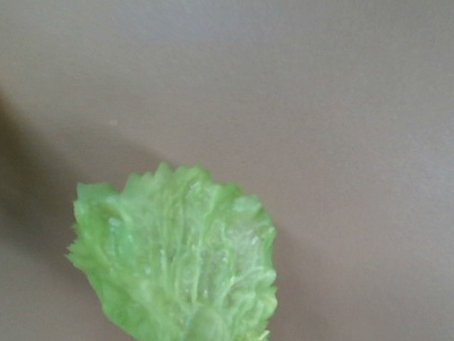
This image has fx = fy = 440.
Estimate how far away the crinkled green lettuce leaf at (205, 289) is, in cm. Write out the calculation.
Real size: about 5.8 cm
Opposite edges: (129, 333), (271, 252)
Size in pixels = sqrt((271 - 129)^2 + (333 - 252)^2) = 163 px
Depth = focal length * real size / size in pixels = 440 * 5.8 / 163 = 15.7 cm
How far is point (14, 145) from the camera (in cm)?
21.8
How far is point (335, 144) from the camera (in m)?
0.21
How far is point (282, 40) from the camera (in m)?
0.20
